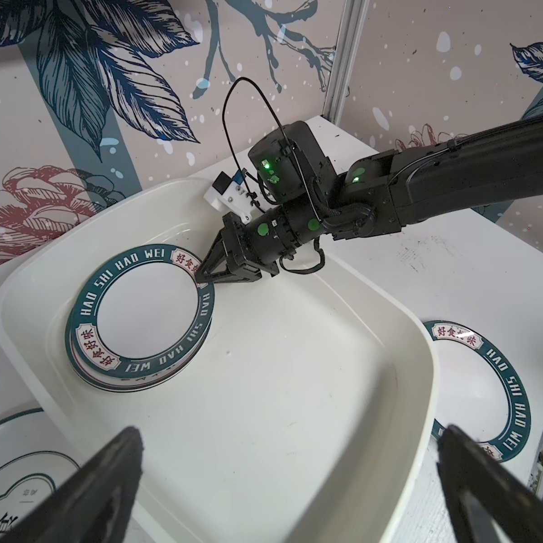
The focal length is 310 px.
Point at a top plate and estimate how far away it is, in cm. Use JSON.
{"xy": [145, 310], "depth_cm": 42.5}
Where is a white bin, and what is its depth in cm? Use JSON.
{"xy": [418, 350], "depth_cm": 37.9}
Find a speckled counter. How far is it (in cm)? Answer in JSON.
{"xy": [468, 273], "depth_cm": 56.5}
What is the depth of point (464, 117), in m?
0.658
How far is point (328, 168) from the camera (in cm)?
34.5
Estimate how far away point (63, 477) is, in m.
0.317
